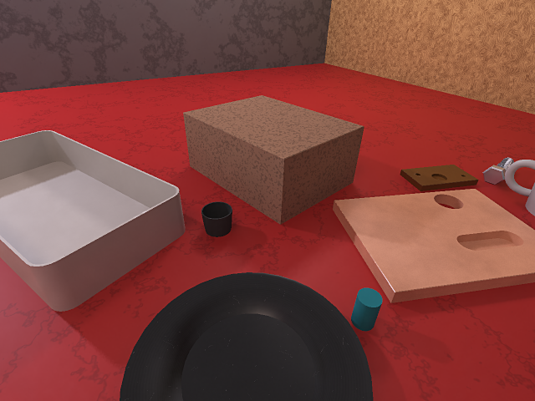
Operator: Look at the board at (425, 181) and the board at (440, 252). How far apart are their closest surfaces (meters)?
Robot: 0.024 metres
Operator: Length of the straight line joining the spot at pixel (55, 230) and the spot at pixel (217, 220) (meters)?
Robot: 0.183 metres
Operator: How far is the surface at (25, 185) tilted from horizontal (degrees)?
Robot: 0°
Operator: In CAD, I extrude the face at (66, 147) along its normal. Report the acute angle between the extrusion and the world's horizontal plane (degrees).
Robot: 0°
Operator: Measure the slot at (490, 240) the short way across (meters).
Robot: 0.025 metres
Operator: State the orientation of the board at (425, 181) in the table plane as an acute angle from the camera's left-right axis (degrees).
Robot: 13°
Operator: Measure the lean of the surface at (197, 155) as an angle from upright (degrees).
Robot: 0°
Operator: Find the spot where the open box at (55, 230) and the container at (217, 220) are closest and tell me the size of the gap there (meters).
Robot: 0.020 metres
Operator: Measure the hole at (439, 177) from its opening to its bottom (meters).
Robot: 0.004 metres
